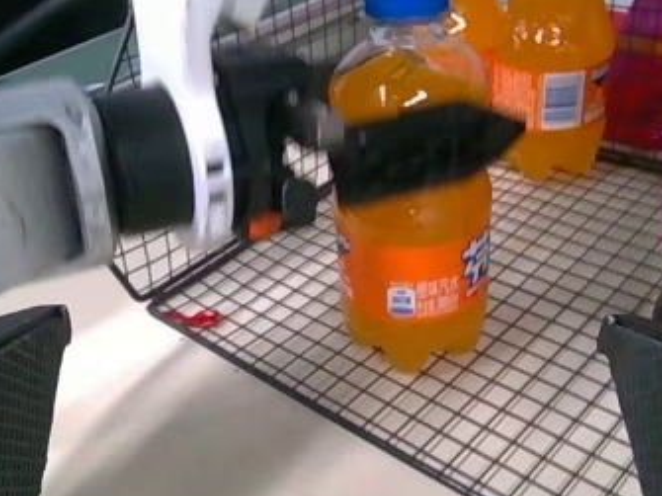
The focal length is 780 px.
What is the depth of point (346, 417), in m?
0.320
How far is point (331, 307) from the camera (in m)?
0.382
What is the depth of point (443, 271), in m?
0.306
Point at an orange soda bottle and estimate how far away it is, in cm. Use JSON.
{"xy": [554, 54], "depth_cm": 40.1}
